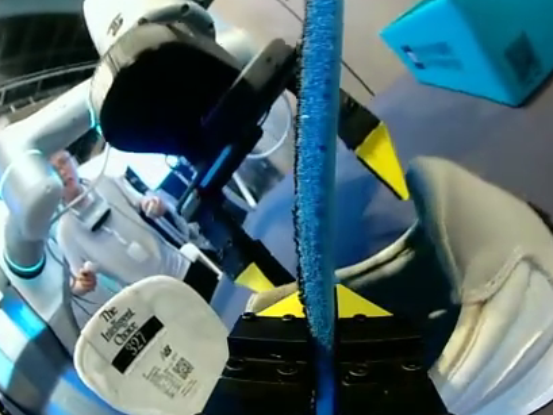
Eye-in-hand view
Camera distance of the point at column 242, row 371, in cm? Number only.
7.2
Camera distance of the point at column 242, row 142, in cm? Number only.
16.9
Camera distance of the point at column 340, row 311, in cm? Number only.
9.2
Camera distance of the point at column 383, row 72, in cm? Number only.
152.6
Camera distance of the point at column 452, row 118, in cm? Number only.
31.1
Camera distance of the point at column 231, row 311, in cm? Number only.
47.7
